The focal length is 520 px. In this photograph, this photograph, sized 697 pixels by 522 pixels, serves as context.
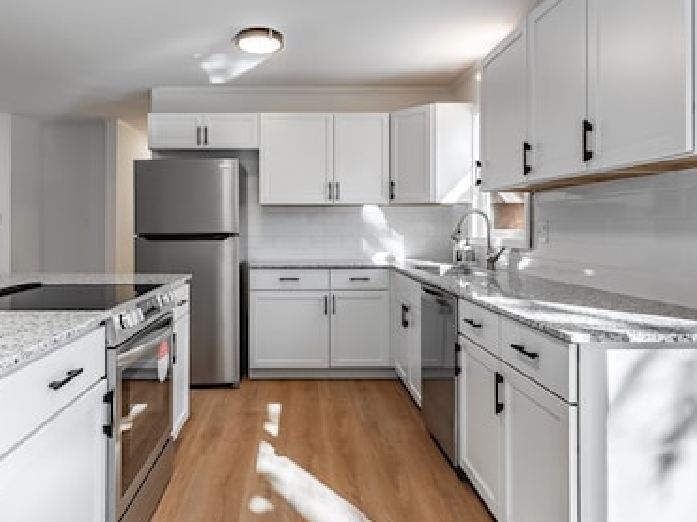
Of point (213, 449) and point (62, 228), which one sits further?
point (62, 228)

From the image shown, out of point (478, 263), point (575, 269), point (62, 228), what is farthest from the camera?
point (62, 228)

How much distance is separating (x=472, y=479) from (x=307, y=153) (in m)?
2.72

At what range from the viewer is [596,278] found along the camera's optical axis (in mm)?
2395

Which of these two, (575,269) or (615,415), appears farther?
(575,269)

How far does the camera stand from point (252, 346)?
12.9ft

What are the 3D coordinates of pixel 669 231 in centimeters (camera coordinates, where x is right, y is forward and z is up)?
(113, 196, 11)

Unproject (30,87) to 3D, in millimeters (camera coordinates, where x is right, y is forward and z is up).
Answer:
(-2847, 4295, 1552)

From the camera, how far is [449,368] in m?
2.41

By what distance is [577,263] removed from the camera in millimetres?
2557

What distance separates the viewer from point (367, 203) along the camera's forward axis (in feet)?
13.9

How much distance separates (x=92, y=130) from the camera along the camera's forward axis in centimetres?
599

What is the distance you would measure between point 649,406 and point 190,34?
3.07 m

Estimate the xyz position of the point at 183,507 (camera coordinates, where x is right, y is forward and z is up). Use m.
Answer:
(-0.68, 2.11, -1.00)

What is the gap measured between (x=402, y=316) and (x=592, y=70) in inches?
83.1

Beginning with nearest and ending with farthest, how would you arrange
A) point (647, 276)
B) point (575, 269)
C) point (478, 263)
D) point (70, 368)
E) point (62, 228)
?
point (70, 368) → point (647, 276) → point (575, 269) → point (478, 263) → point (62, 228)

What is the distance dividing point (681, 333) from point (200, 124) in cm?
357

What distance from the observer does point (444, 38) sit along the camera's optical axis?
11.1 ft

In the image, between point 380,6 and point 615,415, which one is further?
point 380,6

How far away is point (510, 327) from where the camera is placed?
5.93ft

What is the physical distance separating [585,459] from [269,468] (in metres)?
1.51

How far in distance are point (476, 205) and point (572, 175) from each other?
200cm

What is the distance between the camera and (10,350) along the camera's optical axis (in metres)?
1.05
